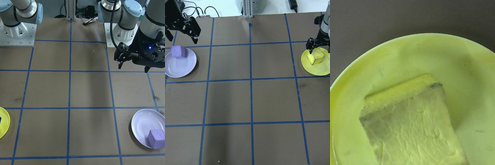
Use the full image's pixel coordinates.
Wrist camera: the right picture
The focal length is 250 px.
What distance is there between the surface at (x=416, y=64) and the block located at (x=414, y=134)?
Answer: 64 mm.
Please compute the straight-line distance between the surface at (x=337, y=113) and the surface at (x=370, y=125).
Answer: 53 mm.
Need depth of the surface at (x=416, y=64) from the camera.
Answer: 212 mm.
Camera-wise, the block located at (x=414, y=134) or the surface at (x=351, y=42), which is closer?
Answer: The block located at (x=414, y=134).
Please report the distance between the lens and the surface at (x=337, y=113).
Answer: 210 mm.
